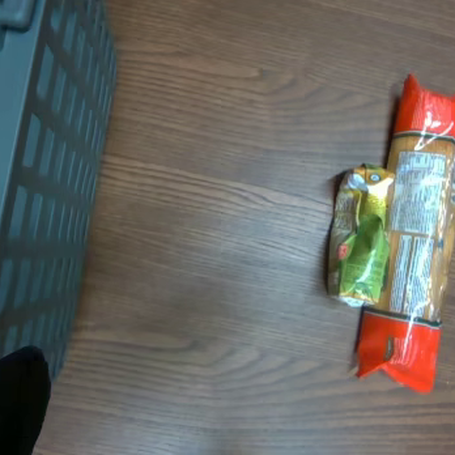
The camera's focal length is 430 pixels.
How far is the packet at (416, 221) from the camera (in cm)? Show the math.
Real size ≈ 28.1 cm
Opposite edges: (393, 378), (435, 94)
Size in pixels = sqrt((435 - 393)^2 + (378 - 94)^2) = 287 px
Depth = focal length * real size / size in pixels = 430 * 28.1 / 287 = 42.1 cm
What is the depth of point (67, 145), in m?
0.274
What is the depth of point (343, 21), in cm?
46.1
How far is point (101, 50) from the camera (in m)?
0.328
